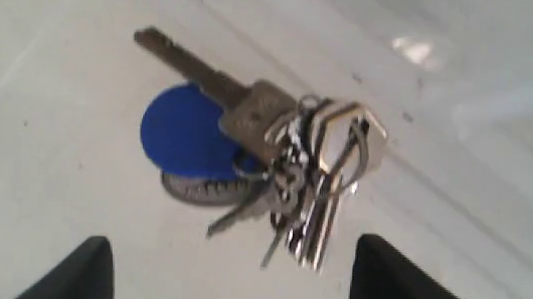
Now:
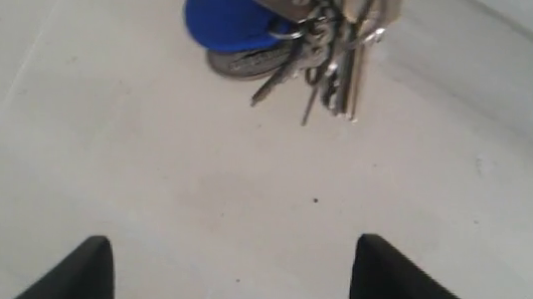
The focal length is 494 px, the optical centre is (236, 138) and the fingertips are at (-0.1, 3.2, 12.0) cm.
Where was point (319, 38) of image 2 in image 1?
[288, 182]
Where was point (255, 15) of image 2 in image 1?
[220, 144]
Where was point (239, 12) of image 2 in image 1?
[202, 138]
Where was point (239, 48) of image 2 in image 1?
[198, 176]
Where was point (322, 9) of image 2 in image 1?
[294, 151]
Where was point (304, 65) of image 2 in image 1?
[269, 208]
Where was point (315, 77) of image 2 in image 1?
[280, 222]
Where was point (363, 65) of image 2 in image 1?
[334, 218]
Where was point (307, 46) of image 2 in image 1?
[274, 188]
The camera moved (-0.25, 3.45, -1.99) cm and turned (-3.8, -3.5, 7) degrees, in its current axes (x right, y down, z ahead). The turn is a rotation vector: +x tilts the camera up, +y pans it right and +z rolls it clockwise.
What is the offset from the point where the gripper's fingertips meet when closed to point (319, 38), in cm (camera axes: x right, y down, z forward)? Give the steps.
Match in image 1: (288, 182)
Lens distortion: small
Corrected for the turn = (288, 182) rotated by (3.8, 3.5, -7) degrees = (321, 141)
Shift in y = 141 - 38 = 103 px
Pixels from centre = 141 - 138 = 3 px
Depth = (focal length · move down - pixels from centre · move ahead) / shift = (494 · 3.45 - 3 · (-1.99)) / 103 = (1704.3 - (-5.97)) / 103 = 1710.27 / 103 = 16.6 cm
Right of the camera = (x - centre x) · depth / focal length = (319 - 236) · 16.6 / 494 = 2.8 cm
Down from the camera = (y - centre y) · depth / focal length = (38 - 138) · 16.6 / 494 = -3.4 cm
Offset = (right, down, depth) - fingertips = (2.8, -3.4, 16.6) - (-0.1, 3.2, 12.0) = (2.9, -6.6, 4.6) cm
Between the fingers? no
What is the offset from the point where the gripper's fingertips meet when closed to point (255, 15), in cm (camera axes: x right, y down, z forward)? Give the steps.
Match in image 1: (220, 144)
Lens distortion: small
Corrected for the turn = (220, 144) rotated by (3.8, 3.5, -7) degrees = (249, 111)
Shift in y = 111 - 15 = 96 px
Pixels from centre = 111 - 138 = -27 px
Depth = (focal length · move down - pixels from centre · move ahead) / shift = (494 · 3.45 - (-27) · (-1.99)) / 96 = (1704.3 - 53.73) / 96 = 1650.57 / 96 = 17.2 cm
Right of the camera = (x - centre x) · depth / focal length = (255 - 236) · 17.2 / 494 = 0.7 cm
Down from the camera = (y - centre y) · depth / focal length = (15 - 138) · 17.2 / 494 = -4.3 cm
Offset = (right, down, depth) - fingertips = (0.7, -4.3, 17.2) - (-0.1, 3.2, 12.0) = (0.8, -7.5, 5.2) cm
Between the fingers? no
